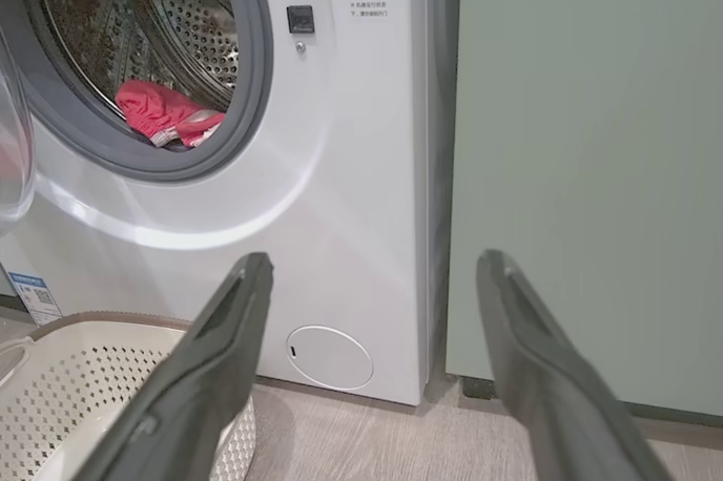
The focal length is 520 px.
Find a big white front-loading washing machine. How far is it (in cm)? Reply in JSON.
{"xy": [350, 154], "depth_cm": 48.8}
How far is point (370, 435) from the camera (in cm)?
67.4
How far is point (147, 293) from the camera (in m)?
0.688
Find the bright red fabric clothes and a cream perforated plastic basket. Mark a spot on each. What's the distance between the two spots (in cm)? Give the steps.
Bright red fabric clothes: at (160, 111), depth: about 64.0 cm
Cream perforated plastic basket: at (66, 396), depth: about 67.5 cm
Difference in the image plane: about 39.5 cm
Depth difference = 67.5 - 64.0 = 3.5 cm
Straight-line distance = sqrt(difference in the image plane^2 + depth difference^2) = sqrt(39.5^2 + 3.5^2) = 39.7 cm
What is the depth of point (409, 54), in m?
0.423
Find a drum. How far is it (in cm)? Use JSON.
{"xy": [160, 6], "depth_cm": 82.5}
